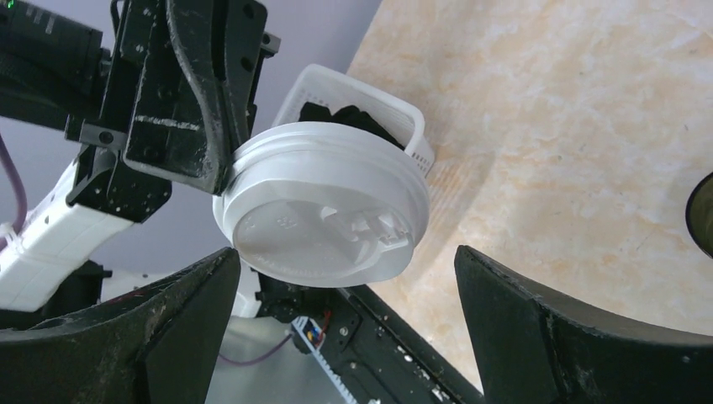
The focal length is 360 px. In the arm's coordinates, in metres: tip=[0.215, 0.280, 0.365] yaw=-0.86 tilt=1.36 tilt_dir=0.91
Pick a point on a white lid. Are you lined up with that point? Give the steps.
White lid: at (320, 209)
Where the gripper would land, going straight down: (347, 254)
Offset right in the image ≈ 0.011 m (measured in the arm's xy plane; from this camera angle, the point appears left of the landing spot)
Offset up in the image ≈ 0.009 m
Image right, in the arm's axes = (cos(yaw), sin(yaw)) = (cos(-0.86), sin(-0.86)) = (0.652, -0.758)
Image up, in the arm's axes = (-sin(yaw), cos(yaw)) = (0.758, 0.652)
Move = offset right × image right + offset up × image up = 0.011 × (0.652, -0.758) + 0.009 × (0.758, 0.652) = (0.014, -0.002) m
New position = tip + move = (0.215, 0.280) + (0.014, -0.002) = (0.229, 0.278) m
Length of the move = √(0.014² + (-0.002)²) = 0.014 m
Lined up (within 0.02 m)? 0.014 < 0.02, so yes
